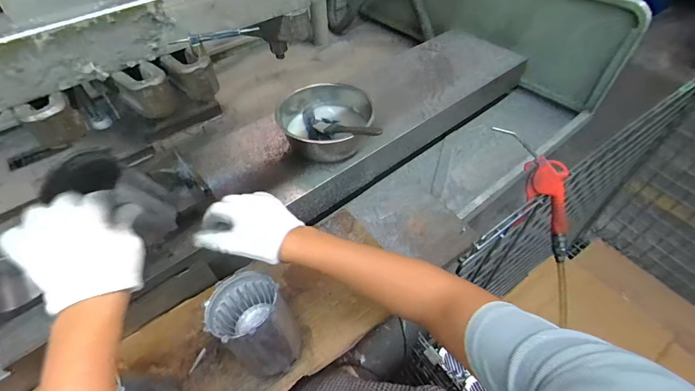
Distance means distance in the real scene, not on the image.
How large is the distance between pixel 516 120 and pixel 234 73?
0.92 m

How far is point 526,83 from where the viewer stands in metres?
1.07

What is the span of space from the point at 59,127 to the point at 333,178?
0.46 m

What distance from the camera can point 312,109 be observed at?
73.7 cm

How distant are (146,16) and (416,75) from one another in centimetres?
73.1

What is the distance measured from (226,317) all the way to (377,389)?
33.9 centimetres

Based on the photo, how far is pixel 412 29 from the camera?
3.832ft

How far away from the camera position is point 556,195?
1.869ft

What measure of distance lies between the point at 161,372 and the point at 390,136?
564 mm

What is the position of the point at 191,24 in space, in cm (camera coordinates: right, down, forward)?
(-12.4, -13.7, 27.2)

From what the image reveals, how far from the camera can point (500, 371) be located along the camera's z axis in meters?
0.32

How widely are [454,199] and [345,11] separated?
36.19 inches

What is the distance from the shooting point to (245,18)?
0.978 ft

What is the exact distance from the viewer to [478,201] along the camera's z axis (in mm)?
713

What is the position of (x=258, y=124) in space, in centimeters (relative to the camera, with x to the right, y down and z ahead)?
(-19.9, -15.9, 76.7)

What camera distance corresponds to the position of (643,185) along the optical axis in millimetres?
1480

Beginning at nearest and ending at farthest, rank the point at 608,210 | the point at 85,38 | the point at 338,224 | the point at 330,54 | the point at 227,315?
the point at 85,38 < the point at 227,315 < the point at 338,224 < the point at 330,54 < the point at 608,210

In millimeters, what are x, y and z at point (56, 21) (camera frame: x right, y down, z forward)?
(-196, -117, 229)

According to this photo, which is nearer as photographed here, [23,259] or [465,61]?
[23,259]

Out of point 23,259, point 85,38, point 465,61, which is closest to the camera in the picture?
point 85,38

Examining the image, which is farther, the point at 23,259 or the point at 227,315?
the point at 227,315

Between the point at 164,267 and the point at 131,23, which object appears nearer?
the point at 131,23

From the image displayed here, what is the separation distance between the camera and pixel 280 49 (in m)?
0.36
